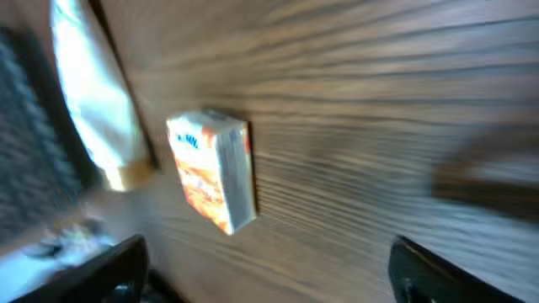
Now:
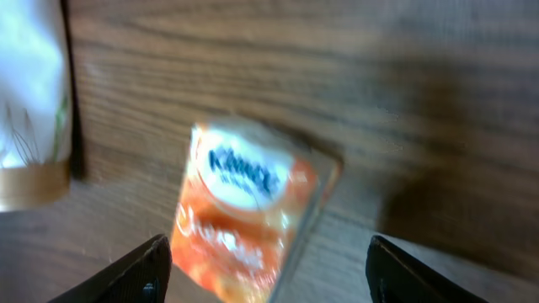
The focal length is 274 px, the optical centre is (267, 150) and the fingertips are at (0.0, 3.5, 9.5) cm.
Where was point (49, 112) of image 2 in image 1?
[127, 132]
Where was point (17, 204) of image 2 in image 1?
[128, 187]
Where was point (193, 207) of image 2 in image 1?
[180, 167]
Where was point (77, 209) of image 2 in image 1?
[163, 187]
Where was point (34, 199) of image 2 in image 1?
[136, 183]
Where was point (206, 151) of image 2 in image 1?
[174, 133]
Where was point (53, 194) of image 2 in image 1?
[144, 180]
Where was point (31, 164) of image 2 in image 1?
[126, 163]
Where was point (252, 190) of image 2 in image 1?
[194, 150]
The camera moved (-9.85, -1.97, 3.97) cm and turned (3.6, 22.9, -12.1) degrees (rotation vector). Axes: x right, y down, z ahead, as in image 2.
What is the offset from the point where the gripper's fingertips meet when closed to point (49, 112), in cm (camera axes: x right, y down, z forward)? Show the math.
Match in image 1: (127, 132)
Lens distortion: small
Without the rotation = (127, 132) rotated by (-3.6, -22.9, 12.1) degrees = (-47, 92)
Parallax in x = -47 - 49 = -96 px
Pixels from centre = -47 - 267 = -314 px
Depth = (focal length * move right - pixels from centre * move ahead) / parallax = (274 * (-9.85) - (-314) * 3.97) / (-96) = (-2698.9 - (-1246.58)) / (-96) = -1452.32 / (-96) = 15.1 cm
Right of the camera: about -12.2 cm
Down from the camera: about -2.1 cm
From the fingertips = (right, down, depth) - fingertips = (-12.2, -2.1, 15.1) - (0.0, 3.5, 9.5) = (-12.2, -5.6, 5.6) cm
Between the fingers? no
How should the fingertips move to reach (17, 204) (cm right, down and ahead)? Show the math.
Match in image 1: (128, 187)
Lens distortion: small
Without the rotation = (128, 187) rotated by (-3.6, -22.9, 12.1) degrees = (-69, 166)
Parallax in x = -69 - 17 = -86 px
Pixels from centre = -69 - 267 = -336 px
Depth = (focal length * move right - pixels from centre * move ahead) / parallax = (274 * (-9.85) - (-336) * 3.97) / (-86) = (-2698.9 - (-1333.92)) / (-86) = -1364.98 / (-86) = 15.9 cm
Right of the camera: about -14.7 cm
Down from the camera: about 3.2 cm
From the fingertips = (right, down, depth) - fingertips = (-14.7, 3.2, 15.9) - (0.0, 3.5, 9.5) = (-14.7, -0.3, 6.4) cm
Between the fingers? no
